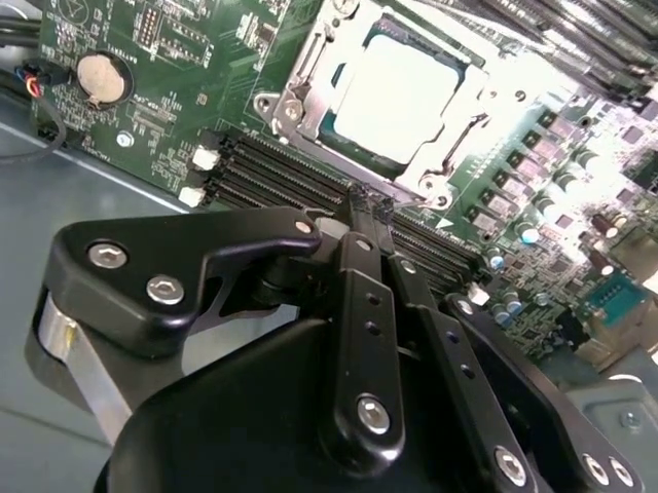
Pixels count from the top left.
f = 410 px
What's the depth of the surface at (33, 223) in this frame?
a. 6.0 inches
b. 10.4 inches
a
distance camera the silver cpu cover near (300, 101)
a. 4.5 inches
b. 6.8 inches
b
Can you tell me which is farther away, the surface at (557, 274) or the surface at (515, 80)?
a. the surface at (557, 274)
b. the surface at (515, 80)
a
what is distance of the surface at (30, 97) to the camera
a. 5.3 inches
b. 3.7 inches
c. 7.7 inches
c
